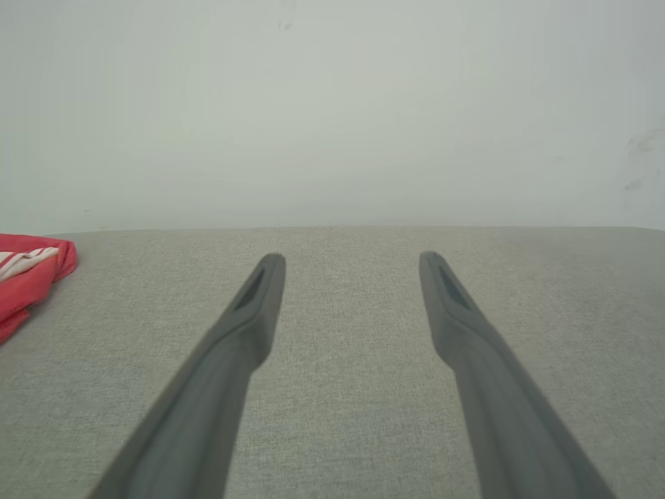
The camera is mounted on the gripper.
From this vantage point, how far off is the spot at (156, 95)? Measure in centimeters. The camera is 56.2 centimeters from the spot at (156, 95).
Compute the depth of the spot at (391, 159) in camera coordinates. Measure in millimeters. Somewhere near 628 millimeters.
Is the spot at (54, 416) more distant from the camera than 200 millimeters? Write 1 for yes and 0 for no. 1
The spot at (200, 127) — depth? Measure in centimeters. About 58.9 centimeters from the camera.
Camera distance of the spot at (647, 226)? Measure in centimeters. Approximately 73.5 centimeters.
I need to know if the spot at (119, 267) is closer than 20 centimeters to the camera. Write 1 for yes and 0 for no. 0
